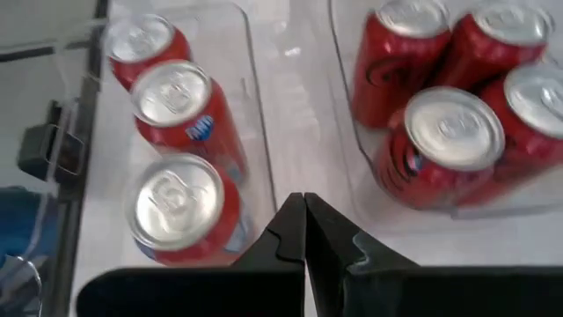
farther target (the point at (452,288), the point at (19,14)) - The point at (19,14).
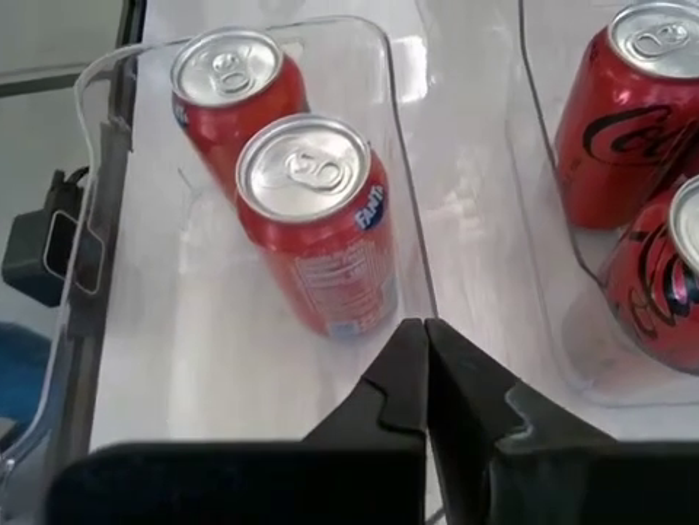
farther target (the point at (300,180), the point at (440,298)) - The point at (440,298).
